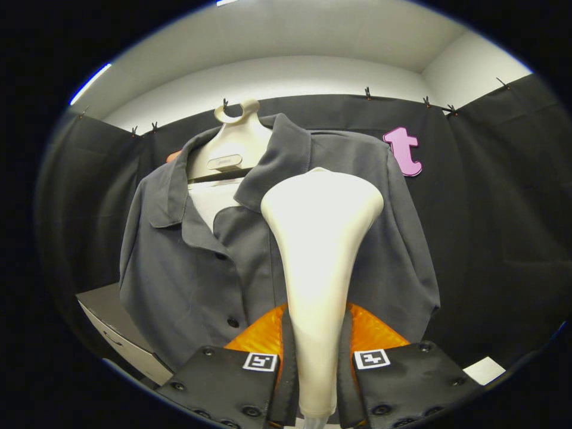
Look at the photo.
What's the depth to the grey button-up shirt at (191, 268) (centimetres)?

21.5

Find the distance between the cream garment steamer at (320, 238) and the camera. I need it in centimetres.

11.6

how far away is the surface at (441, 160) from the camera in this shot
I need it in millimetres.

729

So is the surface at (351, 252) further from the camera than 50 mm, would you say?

Yes

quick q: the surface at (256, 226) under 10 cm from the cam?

No

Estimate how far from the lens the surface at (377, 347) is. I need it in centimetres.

6.2

